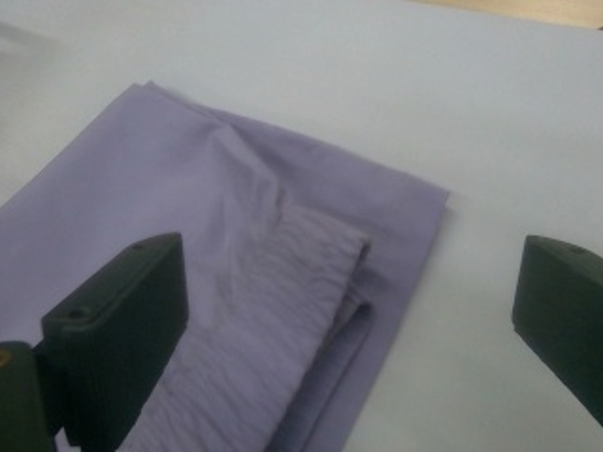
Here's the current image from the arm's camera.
<question>Any idea how far the surface at x=321, y=243 is from the surface at x=551, y=394?
A) 4.9 cm B) 9.4 cm</question>
<answer>B) 9.4 cm</answer>
<question>depth from camera for the surface at x=428, y=426
A) 14.2 cm B) 9.7 cm</question>
<answer>A) 14.2 cm</answer>
<question>What margin of depth does the surface at x=46, y=89 have over the surface at x=351, y=332?
A) 15.0 cm B) 30.5 cm C) 125.8 cm D) 61.9 cm</question>
<answer>A) 15.0 cm</answer>
<question>How much distance separates the camera from the surface at x=213, y=27?
A) 29.2 cm B) 47.9 cm</question>
<answer>A) 29.2 cm</answer>
<question>closer one? the surface at x=407, y=134 / the surface at x=551, y=394
A) the surface at x=551, y=394 B) the surface at x=407, y=134</question>
<answer>A) the surface at x=551, y=394</answer>
<question>does the camera sit more than 6.1 cm from the surface at x=321, y=243
A) Yes B) No</question>
<answer>A) Yes</answer>
